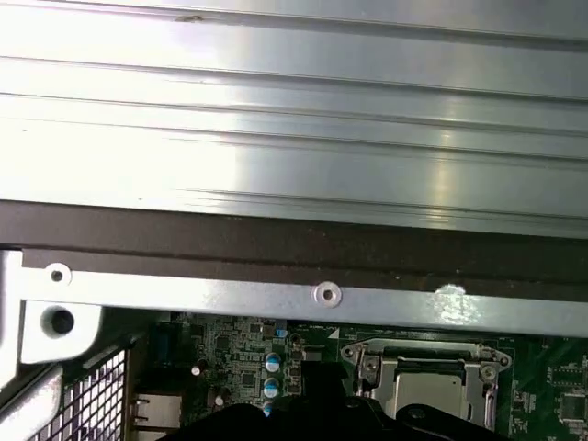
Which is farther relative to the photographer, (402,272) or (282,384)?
(282,384)

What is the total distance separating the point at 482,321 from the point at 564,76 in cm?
26.0

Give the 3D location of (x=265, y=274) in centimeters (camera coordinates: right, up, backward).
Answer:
(-0.5, -0.9, -6.7)

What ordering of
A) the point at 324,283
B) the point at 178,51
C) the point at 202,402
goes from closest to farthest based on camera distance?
the point at 324,283
the point at 202,402
the point at 178,51

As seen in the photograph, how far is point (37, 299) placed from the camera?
6.9 centimetres

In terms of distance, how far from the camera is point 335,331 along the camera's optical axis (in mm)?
215

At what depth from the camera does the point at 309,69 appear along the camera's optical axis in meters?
0.241

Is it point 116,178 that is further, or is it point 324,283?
point 116,178

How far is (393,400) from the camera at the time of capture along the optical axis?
0.676 feet

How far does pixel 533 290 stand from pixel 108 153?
238 mm

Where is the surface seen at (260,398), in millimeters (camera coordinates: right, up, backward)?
(-20, -103, -215)

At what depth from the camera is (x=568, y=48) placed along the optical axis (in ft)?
0.800

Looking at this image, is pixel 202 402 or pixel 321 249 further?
pixel 202 402

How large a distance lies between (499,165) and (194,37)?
0.218 meters

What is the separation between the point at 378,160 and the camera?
238 mm

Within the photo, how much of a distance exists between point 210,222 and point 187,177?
17.7cm

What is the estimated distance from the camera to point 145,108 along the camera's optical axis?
0.770 feet

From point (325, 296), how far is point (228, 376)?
0.171 metres

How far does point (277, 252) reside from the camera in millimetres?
68

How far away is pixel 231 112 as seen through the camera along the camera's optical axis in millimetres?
238

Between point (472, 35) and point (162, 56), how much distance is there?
20.7 cm

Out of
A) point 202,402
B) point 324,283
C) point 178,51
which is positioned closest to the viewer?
point 324,283

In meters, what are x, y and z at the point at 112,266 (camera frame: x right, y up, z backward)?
(-0.034, -0.008, -0.067)
